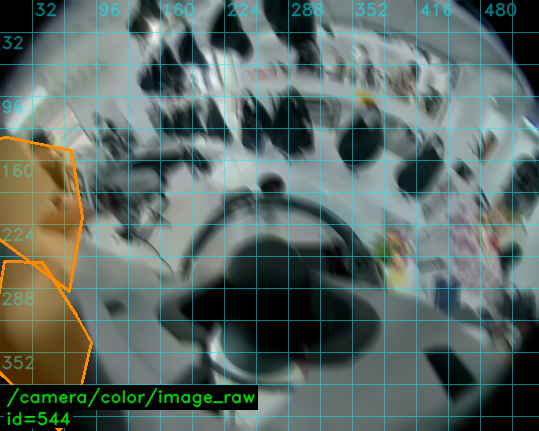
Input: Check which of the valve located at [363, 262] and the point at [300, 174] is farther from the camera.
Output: The point at [300, 174] is farther.
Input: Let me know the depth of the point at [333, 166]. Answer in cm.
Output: Somewhere near 62.3 cm.
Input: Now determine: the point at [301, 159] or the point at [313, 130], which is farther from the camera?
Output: The point at [313, 130] sits farther back.
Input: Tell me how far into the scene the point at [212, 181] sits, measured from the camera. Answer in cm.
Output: Approximately 134.6 cm.
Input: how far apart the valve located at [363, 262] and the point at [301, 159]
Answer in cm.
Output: Straight line: 66.1 cm.
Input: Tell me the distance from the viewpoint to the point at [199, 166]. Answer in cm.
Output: About 106.6 cm.
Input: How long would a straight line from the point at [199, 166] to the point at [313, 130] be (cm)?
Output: They're about 104.0 cm apart.
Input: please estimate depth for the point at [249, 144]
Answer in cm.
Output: I'd say 61.2 cm.
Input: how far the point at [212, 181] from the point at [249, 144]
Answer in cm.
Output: Just about 90.6 cm.
